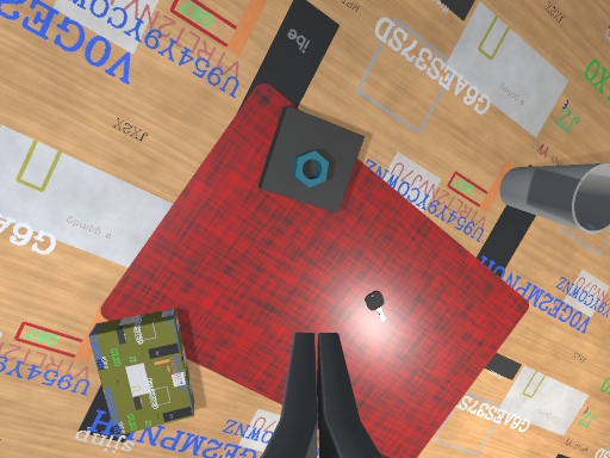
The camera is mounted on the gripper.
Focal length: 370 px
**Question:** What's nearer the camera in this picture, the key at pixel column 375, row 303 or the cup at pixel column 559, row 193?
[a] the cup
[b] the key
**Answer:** [a]

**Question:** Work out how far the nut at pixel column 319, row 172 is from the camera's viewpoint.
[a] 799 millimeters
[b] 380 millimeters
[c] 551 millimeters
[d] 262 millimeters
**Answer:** [b]

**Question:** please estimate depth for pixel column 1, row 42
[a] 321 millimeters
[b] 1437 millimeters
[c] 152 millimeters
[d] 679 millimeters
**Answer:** [a]

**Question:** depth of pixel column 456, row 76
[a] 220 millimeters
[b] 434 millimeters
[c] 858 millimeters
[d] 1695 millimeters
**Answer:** [b]

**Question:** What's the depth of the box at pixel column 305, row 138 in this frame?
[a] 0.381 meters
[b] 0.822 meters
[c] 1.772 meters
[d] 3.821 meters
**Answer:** [a]

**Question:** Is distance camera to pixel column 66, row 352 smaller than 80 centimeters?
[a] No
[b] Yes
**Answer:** [b]

